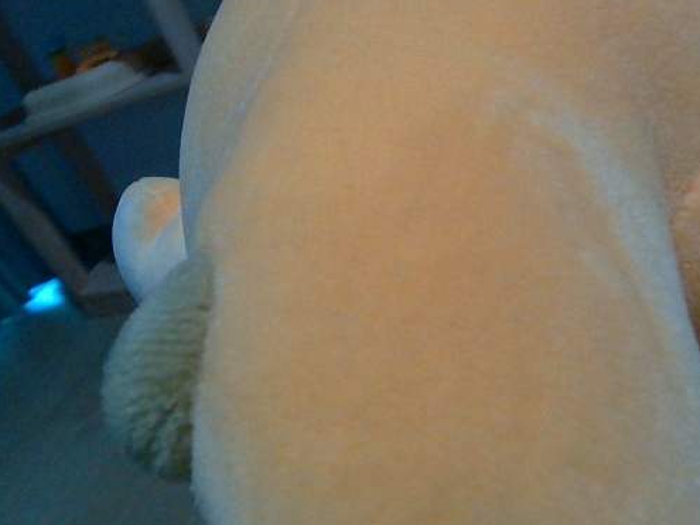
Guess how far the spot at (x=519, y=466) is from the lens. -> 0.056 m
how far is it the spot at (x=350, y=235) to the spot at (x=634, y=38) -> 0.050 m
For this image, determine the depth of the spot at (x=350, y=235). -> 0.061 m
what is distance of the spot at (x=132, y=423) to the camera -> 0.067 m
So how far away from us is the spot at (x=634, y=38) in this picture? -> 0.075 m
